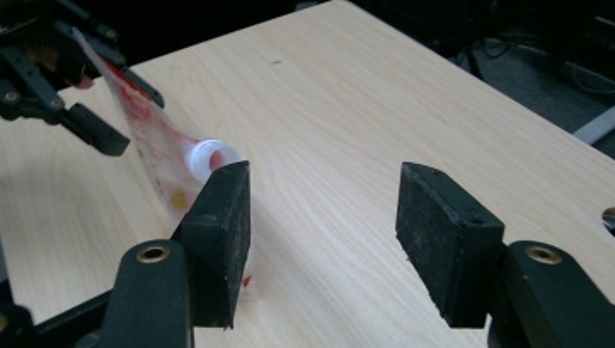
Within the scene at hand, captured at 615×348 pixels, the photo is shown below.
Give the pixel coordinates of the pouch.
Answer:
(150, 145)

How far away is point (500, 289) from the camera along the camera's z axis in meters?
0.073

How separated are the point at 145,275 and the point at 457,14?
5.478 feet

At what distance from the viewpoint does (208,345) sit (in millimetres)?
293

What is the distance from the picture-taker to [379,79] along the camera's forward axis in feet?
1.716

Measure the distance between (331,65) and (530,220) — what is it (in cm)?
32.1

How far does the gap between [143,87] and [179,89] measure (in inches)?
8.90

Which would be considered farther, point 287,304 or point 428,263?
point 287,304

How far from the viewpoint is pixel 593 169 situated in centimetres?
43.3

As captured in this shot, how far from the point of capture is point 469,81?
53.1cm

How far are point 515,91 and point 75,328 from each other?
172.2cm

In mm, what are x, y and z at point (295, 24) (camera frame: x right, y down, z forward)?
(-20, -247, 608)

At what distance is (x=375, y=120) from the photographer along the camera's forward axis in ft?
1.537

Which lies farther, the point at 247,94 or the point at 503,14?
the point at 503,14

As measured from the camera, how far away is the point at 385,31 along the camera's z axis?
0.605m

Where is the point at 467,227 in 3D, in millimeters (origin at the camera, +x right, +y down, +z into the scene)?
(30, 10, 71)

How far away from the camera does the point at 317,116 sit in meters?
0.468

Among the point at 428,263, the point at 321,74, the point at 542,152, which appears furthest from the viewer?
the point at 321,74
